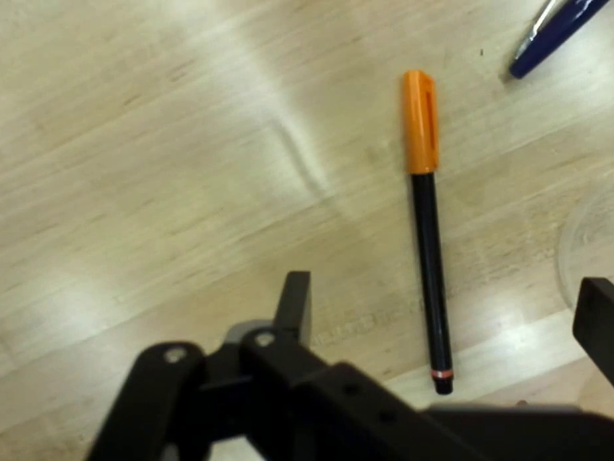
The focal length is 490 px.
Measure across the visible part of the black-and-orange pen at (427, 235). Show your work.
Actual size ≈ 14.3 cm
Opposite edges: (417, 70), (438, 392)
Size in pixels = √((438 − 417)² + (392 − 70)²) = 323 px
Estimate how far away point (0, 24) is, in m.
0.200
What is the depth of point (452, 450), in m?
0.073
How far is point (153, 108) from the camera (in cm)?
20.6
